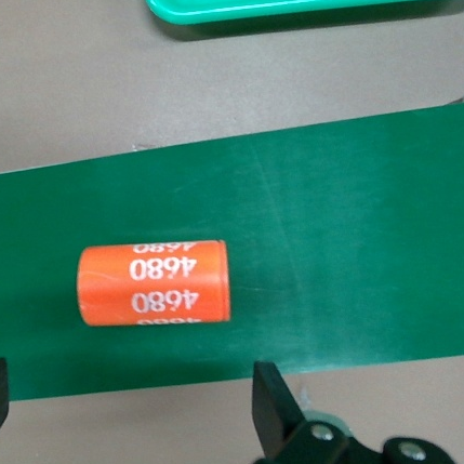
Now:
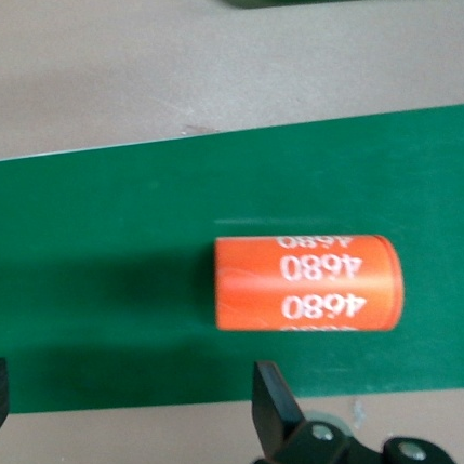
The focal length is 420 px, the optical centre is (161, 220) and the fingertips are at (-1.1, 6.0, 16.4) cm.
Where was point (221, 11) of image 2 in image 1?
[164, 44]
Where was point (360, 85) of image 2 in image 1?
[289, 104]
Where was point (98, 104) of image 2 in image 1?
[60, 128]
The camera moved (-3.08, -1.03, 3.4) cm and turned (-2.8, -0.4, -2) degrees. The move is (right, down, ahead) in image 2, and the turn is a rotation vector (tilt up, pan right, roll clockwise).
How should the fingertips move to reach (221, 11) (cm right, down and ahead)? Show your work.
Same point in image 1: (164, 44)
Lens distortion: small
Corrected for the turn = (164, 44) rotated by (2.8, 0.4, 2) degrees = (174, 20)
Disparity in x = 174 - 221 = -47 px
Pixels from centre = 174 - 161 = 13 px
Depth = (focal length * move right - pixels from centre * move ahead) / disparity = (420 * (-3.08) - 13 * 3.4) / (-47) = (-1293.6 - 44.2) / (-47) = -1337.8 / (-47) = 28.5 cm
Right of the camera = (x - centre x) * depth / focal length = (221 - 161) * 28.5 / 420 = 4.1 cm
Down from the camera = (y - centre y) * depth / focal length = (11 - 220) * 28.5 / 420 = -14.2 cm
From the fingertips = (right, down, depth) - fingertips = (4.1, -14.2, 28.5) - (-1.1, 6.0, 16.4) = (5.2, -20.2, 12.1) cm
Between the fingers? no
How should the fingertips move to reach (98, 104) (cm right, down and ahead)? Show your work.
Same point in image 1: (60, 128)
Lens distortion: small
Corrected for the turn = (60, 128) rotated by (2.8, 0.4, 2) degrees = (66, 103)
Disparity in x = 66 - 98 = -32 px
Pixels from centre = 66 - 161 = -95 px
Depth = (focal length * move right - pixels from centre * move ahead) / disparity = (420 * (-3.08) - (-95) * 3.4) / (-32) = (-1293.6 - (-323)) / (-32) = -970.6 / (-32) = 30.3 cm
Right of the camera = (x - centre x) * depth / focal length = (98 - 161) * 30.3 / 420 = -4.5 cm
Down from the camera = (y - centre y) * depth / focal length = (104 - 220) * 30.3 / 420 = -8.4 cm
From the fingertips = (right, down, depth) - fingertips = (-4.5, -8.4, 30.3) - (-1.1, 6.0, 16.4) = (-3.4, -14.4, 13.9) cm
Between the fingers? no
